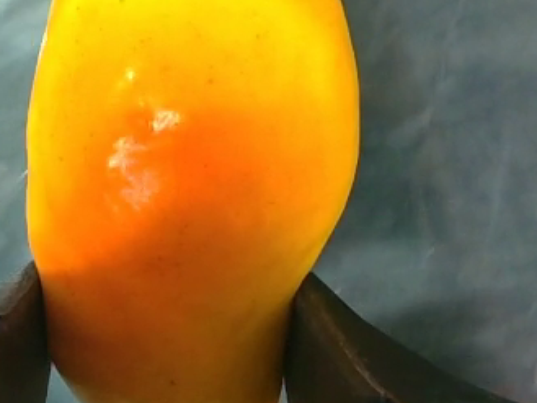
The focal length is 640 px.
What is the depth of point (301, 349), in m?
0.117
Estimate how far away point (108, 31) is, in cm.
10.4
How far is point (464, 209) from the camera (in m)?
0.174
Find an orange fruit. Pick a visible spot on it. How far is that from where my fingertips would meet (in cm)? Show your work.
Where the fingertips would meet: pixel (167, 278), depth ≈ 14.9 cm
Orange fruit: pixel (195, 128), depth ≈ 10.2 cm
Forward = object depth − fingertip depth = 10.2 − 14.9 = -4.7 cm
Right of the fingertips ≈ 0.6 cm
Down from the fingertips ≈ -3.0 cm
Distance = √(forward² + right² + down²) = √((-4.7)² + 0.6² + (-3.0)²) = 5.6 cm
